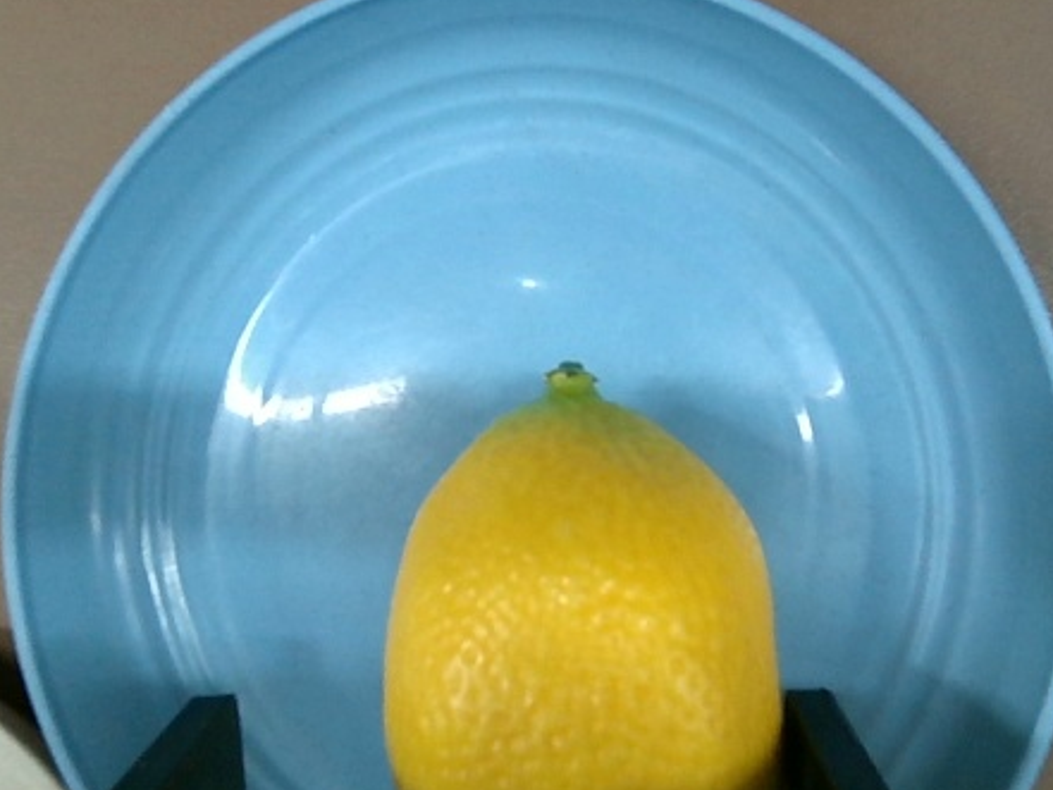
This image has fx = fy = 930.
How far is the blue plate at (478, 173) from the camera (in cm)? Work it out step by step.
Actual span ≈ 19.3 cm
Opposite edges: (7, 537), (1051, 329)
Span in the image = √((1051 - 7)² + (537 - 329)²) = 1065 px
Distance from the camera = focal length × actual span / span in the image = 930 × 19.3 / 1065 = 16.9 cm
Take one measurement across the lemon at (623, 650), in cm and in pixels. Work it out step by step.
Actual span ≈ 5.5 cm
Opposite edges: (388, 650), (774, 650)
Span in the image = 774 - 388 = 386 px
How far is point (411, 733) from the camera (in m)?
0.126
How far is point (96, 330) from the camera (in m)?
0.186
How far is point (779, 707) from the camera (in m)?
0.133
